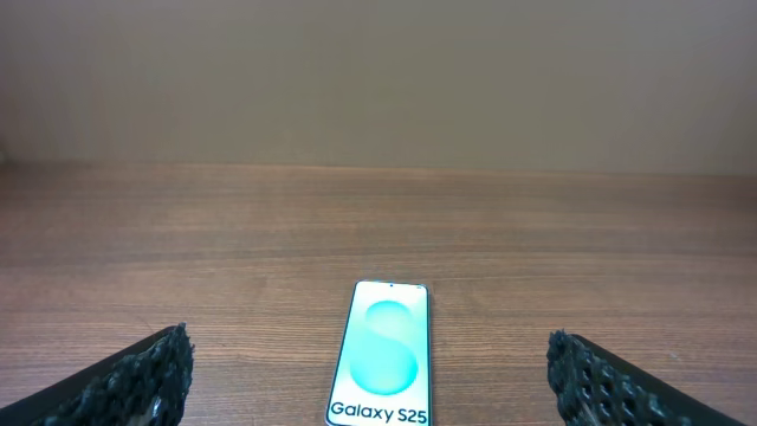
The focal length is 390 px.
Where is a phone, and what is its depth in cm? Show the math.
Location: (382, 374)
Edge pixels: (340, 353), (429, 353)
Size in the image = 429 − 340 = 89 px
Real size ≈ 6.7 cm
Distance = focal length × real size ÷ size in the image = 390 × 6.7 ÷ 89 = 29.4 cm
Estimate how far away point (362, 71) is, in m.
0.549
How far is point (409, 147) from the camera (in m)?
0.609
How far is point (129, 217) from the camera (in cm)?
46.4
